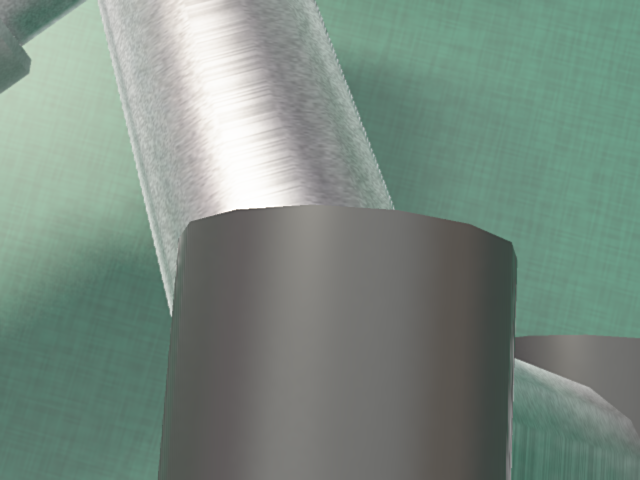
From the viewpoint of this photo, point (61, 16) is 0.427 metres away.
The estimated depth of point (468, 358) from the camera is 0.271 metres.
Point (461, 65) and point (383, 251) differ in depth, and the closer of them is point (383, 251).
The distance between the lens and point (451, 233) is 0.273 metres.
